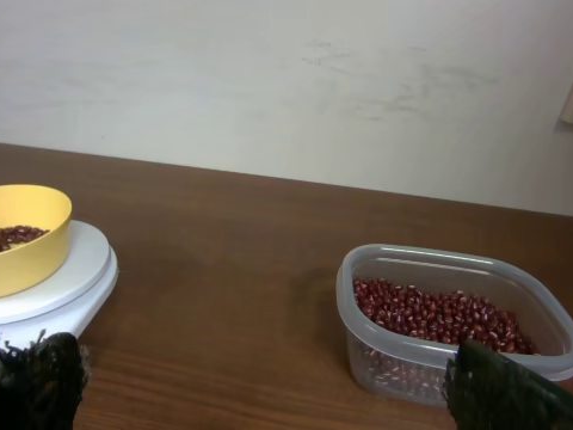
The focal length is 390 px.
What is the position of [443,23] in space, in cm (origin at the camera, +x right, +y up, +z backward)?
(20.5, 25.0, -51.2)

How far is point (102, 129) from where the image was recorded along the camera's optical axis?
0.623m

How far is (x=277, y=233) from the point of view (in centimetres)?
48.4

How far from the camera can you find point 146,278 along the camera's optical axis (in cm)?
38.1

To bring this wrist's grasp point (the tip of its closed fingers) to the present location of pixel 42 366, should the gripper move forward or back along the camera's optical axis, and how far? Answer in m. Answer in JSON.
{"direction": "back", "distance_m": 0.017}

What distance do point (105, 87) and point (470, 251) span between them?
1.893 feet

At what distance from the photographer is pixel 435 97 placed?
55.6cm

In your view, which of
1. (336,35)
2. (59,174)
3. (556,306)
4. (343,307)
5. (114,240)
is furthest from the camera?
(59,174)

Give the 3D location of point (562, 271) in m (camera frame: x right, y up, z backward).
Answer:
(0.331, -0.068, -0.476)

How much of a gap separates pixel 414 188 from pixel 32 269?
52.7 centimetres

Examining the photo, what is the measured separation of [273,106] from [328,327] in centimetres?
35.5

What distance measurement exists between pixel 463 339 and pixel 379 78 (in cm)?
38.2

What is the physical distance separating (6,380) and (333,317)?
31.6 cm

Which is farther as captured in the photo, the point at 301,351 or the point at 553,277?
the point at 553,277

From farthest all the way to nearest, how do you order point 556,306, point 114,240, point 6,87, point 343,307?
point 6,87 > point 114,240 > point 556,306 > point 343,307

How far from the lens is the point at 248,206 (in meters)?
0.540

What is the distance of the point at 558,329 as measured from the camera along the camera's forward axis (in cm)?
27.5

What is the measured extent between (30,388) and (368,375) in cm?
25.2

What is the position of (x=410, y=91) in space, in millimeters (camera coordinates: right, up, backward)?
(174, 175, -555)

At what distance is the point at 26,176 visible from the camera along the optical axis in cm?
55.0

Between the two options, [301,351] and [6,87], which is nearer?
[301,351]

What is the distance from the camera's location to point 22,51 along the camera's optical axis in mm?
575

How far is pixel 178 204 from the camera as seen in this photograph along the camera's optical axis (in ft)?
1.705

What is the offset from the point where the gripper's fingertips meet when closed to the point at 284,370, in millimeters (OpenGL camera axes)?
(3, -88, -209)

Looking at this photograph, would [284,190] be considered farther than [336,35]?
Yes

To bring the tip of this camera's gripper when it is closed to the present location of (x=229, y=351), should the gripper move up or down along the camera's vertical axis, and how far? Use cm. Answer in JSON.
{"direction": "down", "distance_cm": 7.6}

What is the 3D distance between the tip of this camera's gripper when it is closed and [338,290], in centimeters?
19.3
